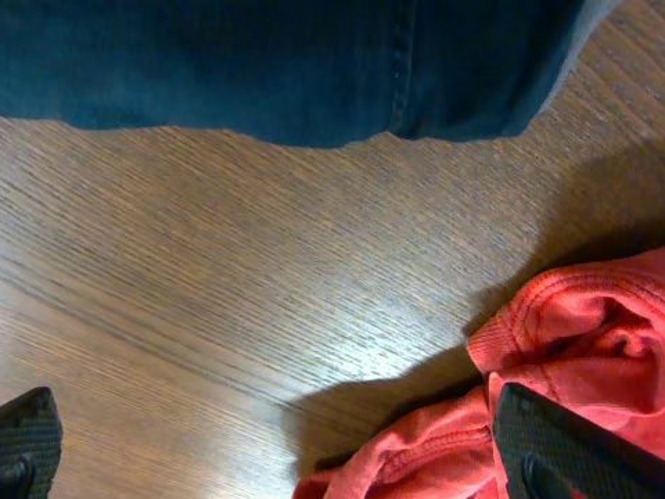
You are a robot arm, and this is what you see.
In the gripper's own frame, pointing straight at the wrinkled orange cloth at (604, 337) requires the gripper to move down.
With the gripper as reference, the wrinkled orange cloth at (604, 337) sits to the right.
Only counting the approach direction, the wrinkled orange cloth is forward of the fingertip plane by 58 mm.
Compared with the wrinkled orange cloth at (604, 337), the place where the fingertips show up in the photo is lower.
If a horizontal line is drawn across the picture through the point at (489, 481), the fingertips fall above it.
